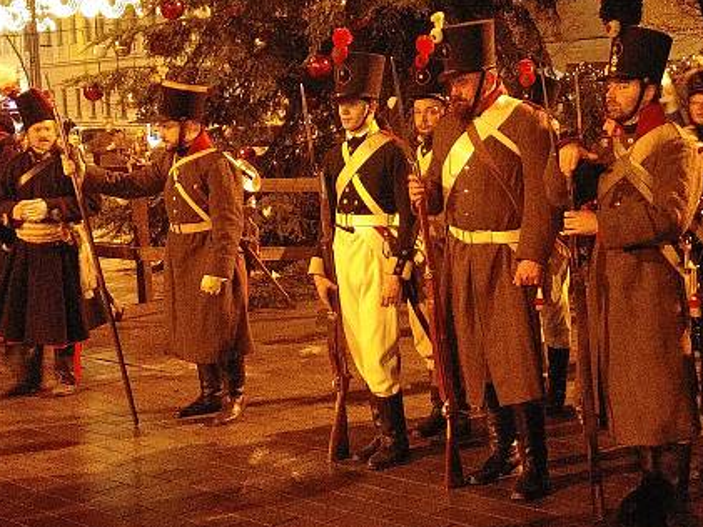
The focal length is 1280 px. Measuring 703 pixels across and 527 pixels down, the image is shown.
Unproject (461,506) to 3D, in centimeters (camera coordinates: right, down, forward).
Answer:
(59, 131, 689)

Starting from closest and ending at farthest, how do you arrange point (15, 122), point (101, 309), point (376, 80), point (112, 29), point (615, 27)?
point (615, 27) → point (376, 80) → point (101, 309) → point (15, 122) → point (112, 29)

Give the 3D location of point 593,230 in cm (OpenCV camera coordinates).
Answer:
(119, -16, 620)

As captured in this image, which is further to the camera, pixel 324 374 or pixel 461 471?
pixel 324 374

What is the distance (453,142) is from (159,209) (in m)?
9.84

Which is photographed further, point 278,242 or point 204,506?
point 278,242

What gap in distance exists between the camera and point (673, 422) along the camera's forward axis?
239 inches

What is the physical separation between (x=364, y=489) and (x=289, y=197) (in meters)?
8.17

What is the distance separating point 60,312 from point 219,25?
5343 millimetres

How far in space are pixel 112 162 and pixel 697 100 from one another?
47.9 feet

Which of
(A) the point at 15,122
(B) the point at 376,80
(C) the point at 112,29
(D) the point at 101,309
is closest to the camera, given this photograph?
(B) the point at 376,80

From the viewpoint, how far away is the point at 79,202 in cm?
980

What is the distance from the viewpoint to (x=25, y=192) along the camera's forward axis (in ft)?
33.0

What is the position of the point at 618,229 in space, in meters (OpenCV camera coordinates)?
(1.28, -0.16, 6.07)

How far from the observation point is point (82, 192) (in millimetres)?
9746

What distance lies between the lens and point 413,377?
1049 centimetres

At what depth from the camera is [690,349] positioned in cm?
619

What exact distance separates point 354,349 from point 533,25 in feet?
25.9

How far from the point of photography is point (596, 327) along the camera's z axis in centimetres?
634

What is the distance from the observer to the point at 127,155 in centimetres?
2283

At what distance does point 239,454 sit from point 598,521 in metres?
2.63

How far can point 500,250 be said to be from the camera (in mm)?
6930
